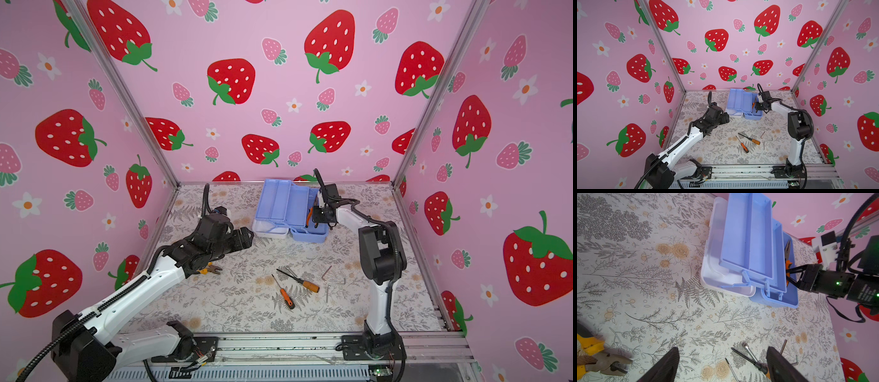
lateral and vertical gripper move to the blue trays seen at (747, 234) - Right by 57 millimetres, up by 90 millimetres.
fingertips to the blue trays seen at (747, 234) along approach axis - 210 millimetres.
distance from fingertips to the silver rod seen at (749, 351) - 247 millimetres.
